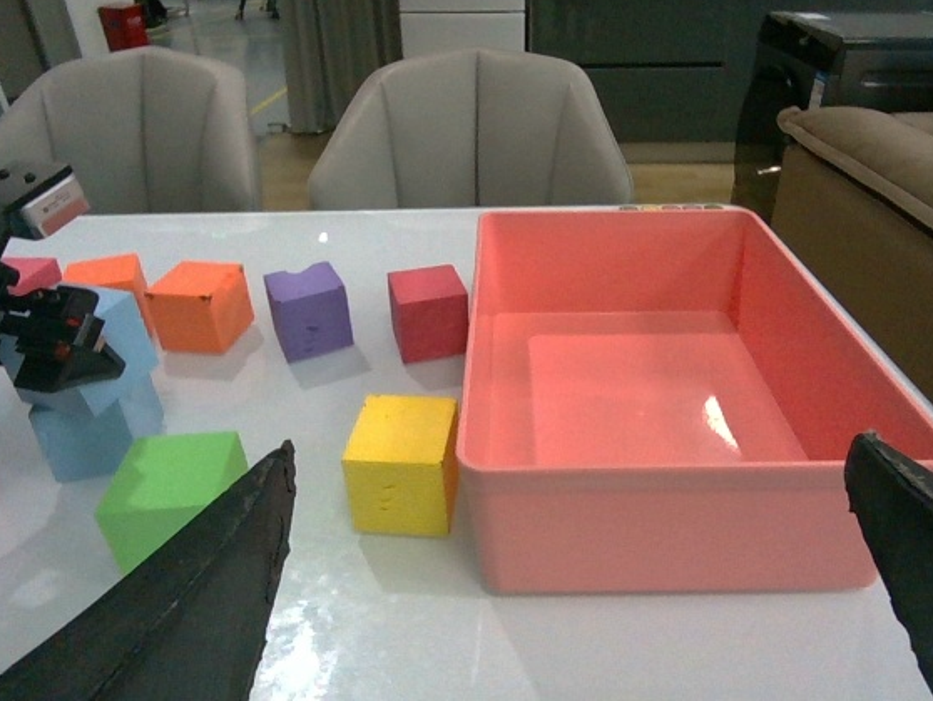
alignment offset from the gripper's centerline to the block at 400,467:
6 centimetres left; 20 centimetres down
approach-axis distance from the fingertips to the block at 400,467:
21 centimetres
